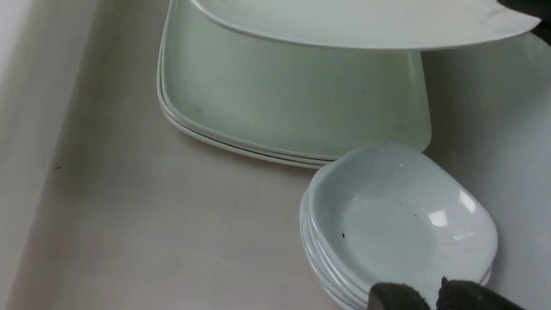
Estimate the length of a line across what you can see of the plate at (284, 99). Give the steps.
Actual size ~ 24.0 cm
Edges: (160, 51), (430, 130)
Size in pixels = sqrt((430 - 160)**2 + (130 - 51)**2) = 281 px
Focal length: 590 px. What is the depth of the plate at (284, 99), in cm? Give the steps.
Depth = focal length * actual size / size in pixels = 590 * 24.0 / 281 = 50.4 cm
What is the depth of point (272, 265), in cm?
46.1
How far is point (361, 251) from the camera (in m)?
0.45
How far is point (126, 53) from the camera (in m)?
0.56
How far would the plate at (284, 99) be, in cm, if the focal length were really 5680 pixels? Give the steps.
Depth = focal length * actual size / size in pixels = 5680 * 24.0 / 281 = 485.1 cm
